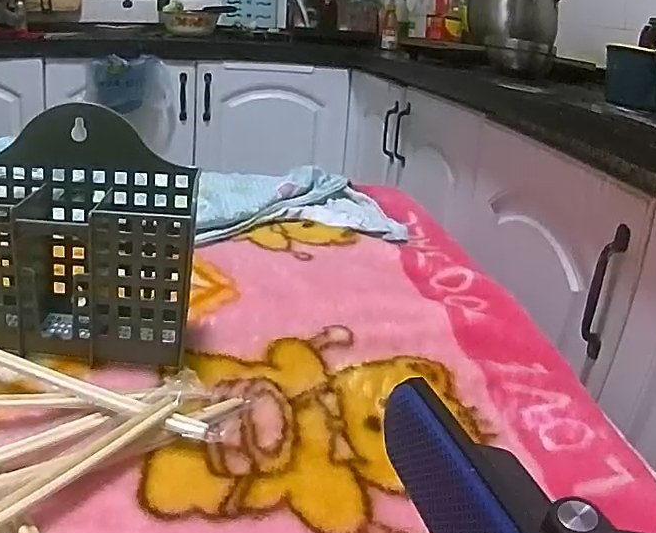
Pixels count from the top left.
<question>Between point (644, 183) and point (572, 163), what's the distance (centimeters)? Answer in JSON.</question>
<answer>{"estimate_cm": 13.0}</answer>
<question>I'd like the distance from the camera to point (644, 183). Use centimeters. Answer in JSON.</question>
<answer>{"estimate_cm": 49.1}</answer>
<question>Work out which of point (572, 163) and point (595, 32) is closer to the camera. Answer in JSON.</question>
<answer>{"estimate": "point (572, 163)"}</answer>
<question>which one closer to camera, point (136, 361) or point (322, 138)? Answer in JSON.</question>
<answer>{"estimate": "point (136, 361)"}</answer>
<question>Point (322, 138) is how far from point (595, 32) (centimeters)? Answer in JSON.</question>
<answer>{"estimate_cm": 79.4}</answer>
